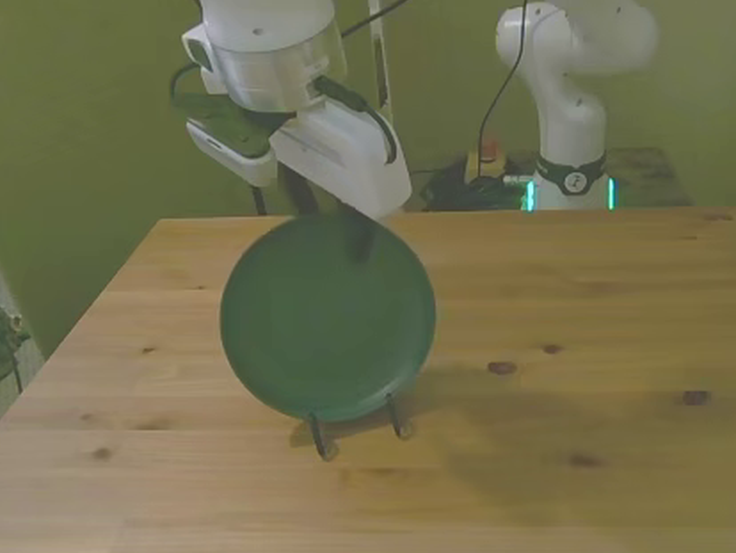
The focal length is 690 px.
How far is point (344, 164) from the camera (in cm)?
48.2
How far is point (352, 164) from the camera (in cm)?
47.1
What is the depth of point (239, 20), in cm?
42.5
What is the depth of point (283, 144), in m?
0.534
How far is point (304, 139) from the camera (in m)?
0.508
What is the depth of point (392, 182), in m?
0.488
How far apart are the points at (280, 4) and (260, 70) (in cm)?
4.6
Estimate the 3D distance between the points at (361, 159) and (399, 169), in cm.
3.5
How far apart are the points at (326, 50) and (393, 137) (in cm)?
7.2
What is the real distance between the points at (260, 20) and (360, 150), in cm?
9.9
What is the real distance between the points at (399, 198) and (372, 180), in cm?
3.3
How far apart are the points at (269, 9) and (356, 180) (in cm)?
12.2
